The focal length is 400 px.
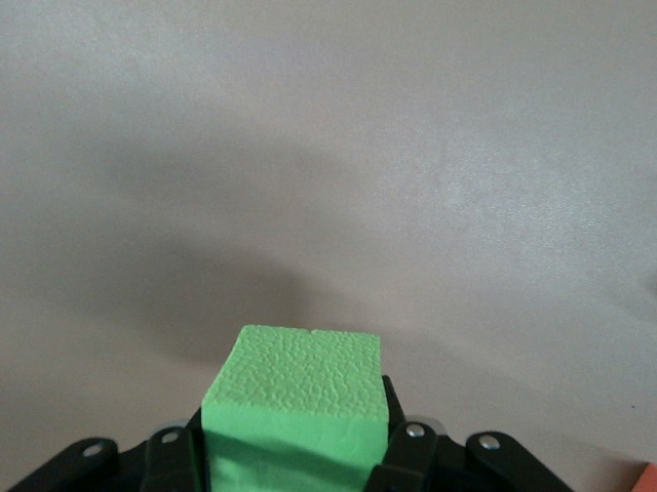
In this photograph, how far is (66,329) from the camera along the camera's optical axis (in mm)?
246

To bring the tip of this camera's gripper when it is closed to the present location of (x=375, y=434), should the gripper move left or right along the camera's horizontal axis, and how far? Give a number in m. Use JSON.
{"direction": "right", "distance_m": 0.024}

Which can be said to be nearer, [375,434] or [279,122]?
[375,434]

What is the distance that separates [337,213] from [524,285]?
0.117 meters

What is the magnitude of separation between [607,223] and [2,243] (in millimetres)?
356

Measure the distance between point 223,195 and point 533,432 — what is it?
240mm

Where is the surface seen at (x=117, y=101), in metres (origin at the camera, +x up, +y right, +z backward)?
(0.082, -0.120, -0.222)

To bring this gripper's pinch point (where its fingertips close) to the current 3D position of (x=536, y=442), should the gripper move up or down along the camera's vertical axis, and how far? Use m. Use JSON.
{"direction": "down", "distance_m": 0.064}

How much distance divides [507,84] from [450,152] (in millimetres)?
46

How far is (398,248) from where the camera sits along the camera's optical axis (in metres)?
0.230

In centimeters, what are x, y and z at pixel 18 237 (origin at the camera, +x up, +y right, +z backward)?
(0.6, -18.8, -23.7)

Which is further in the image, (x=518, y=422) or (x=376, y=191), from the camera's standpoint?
(x=518, y=422)

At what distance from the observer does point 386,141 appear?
8.66 inches

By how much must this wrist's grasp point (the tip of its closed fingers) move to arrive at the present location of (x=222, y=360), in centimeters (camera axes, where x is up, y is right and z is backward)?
(-1.1, -5.7, -8.3)

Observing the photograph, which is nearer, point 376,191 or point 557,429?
point 376,191

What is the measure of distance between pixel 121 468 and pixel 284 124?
0.175 metres

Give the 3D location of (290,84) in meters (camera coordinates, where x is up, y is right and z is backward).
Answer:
(0.089, -0.022, -0.216)

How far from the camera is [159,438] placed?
11.2 centimetres

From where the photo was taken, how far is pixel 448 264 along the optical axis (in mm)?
231

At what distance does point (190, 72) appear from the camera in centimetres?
21.7

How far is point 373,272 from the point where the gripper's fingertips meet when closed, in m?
0.090

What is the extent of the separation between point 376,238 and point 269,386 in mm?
120

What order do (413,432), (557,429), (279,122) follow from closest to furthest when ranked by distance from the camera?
(413,432) < (279,122) < (557,429)

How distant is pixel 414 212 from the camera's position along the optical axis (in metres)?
0.226

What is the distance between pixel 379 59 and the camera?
212mm

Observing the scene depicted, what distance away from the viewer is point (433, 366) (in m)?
0.243

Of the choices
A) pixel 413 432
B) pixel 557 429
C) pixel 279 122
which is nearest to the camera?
pixel 413 432
